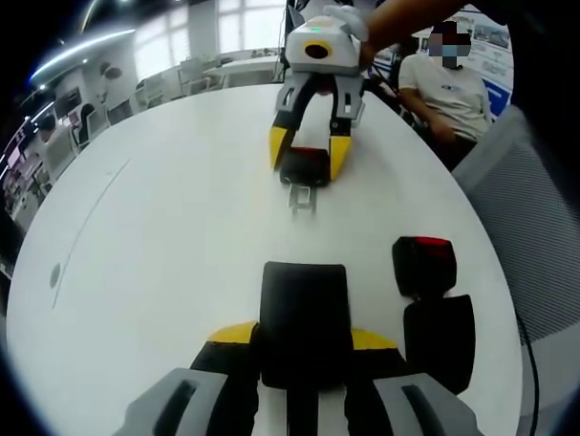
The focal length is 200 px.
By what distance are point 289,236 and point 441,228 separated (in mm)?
163

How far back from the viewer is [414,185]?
0.711 feet

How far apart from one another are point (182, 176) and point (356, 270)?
9.05 inches

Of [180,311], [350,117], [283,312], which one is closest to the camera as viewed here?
[283,312]

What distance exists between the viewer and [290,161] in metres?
0.204

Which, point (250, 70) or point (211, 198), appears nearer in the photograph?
point (211, 198)

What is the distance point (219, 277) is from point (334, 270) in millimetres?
89

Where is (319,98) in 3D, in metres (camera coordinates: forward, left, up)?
(0.435, -0.069, 0.296)

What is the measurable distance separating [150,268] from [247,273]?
0.095 m

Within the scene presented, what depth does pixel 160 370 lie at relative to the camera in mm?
92

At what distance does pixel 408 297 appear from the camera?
128mm

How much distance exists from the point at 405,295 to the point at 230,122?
0.374 meters

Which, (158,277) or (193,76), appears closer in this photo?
(158,277)

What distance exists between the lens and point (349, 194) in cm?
20.2

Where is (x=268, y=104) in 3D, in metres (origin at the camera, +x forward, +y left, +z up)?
(0.402, 0.049, 0.255)

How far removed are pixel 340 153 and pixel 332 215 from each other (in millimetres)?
70

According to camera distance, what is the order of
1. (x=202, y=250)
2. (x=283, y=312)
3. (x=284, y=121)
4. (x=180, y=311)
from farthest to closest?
1. (x=284, y=121)
2. (x=202, y=250)
3. (x=180, y=311)
4. (x=283, y=312)

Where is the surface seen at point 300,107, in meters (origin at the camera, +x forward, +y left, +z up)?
(0.220, -0.011, 0.135)

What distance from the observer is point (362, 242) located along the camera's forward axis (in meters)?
0.164

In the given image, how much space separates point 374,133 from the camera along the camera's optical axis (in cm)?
30.8

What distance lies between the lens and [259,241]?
0.545 feet

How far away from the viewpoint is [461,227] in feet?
0.567

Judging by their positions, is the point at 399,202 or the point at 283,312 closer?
the point at 283,312
